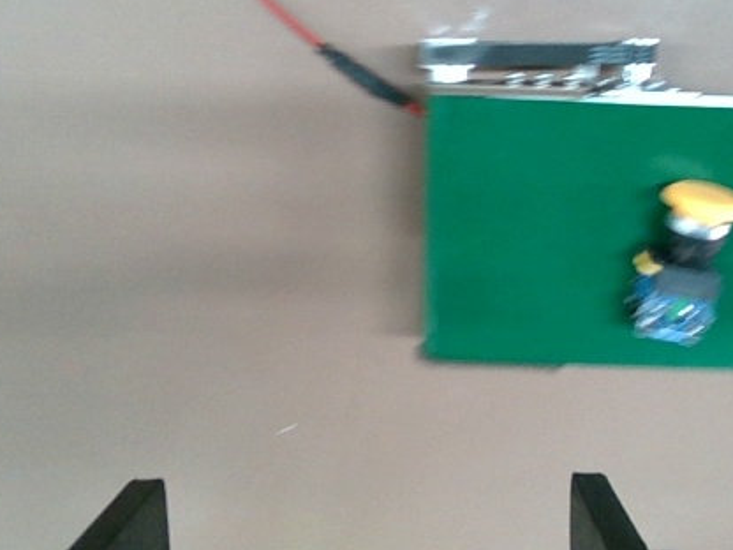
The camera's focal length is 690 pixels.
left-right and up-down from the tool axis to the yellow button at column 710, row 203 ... right 16 centimeters, up 6 centimeters
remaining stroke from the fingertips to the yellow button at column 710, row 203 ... 18 centimeters
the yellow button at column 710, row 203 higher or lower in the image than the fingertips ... higher
